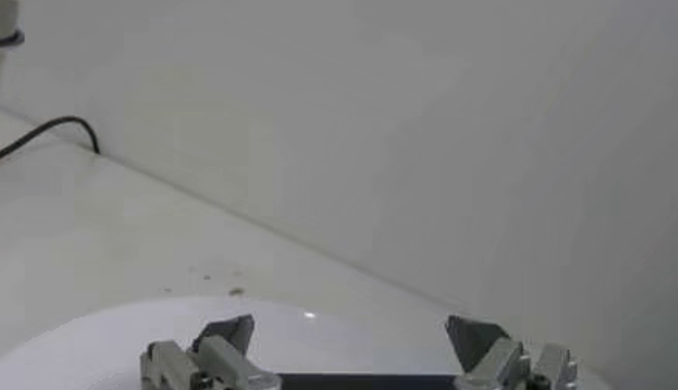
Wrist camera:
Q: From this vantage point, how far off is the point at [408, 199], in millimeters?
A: 529 millimeters
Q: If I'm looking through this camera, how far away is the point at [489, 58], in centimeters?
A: 48.3 centimeters
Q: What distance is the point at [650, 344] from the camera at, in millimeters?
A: 487 millimeters
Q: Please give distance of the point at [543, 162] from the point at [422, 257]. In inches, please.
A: 6.0 inches
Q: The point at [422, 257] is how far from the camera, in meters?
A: 0.536 meters
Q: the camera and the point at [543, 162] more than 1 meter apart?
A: no
